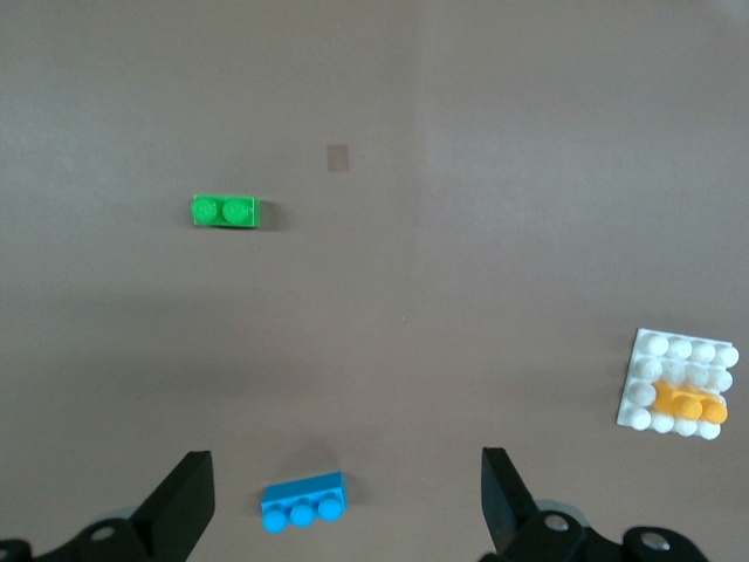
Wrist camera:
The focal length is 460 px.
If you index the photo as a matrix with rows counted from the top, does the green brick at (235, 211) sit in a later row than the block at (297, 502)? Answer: No
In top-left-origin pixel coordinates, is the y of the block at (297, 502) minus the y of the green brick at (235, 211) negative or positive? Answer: Positive
